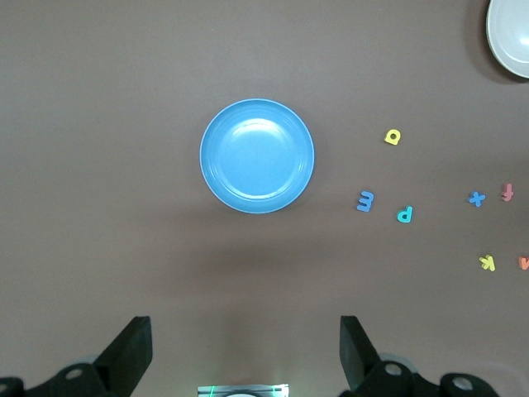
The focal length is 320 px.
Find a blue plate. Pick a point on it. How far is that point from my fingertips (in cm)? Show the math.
Where the fingertips would meet: at (246, 323), depth ≈ 16.4 cm
Blue plate: at (256, 148), depth ≈ 57.0 cm
Forward = object depth − fingertip depth = 57.0 − 16.4 = 40.6 cm
Right of the fingertips ≈ -0.8 cm
Down from the fingertips ≈ -15.8 cm
Total distance = √(forward² + right² + down²) = √(40.6² + (-0.8)² + (-15.8)²) = 43.6 cm
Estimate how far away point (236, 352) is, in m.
0.666
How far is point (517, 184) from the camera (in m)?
0.603
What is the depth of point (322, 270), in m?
0.630
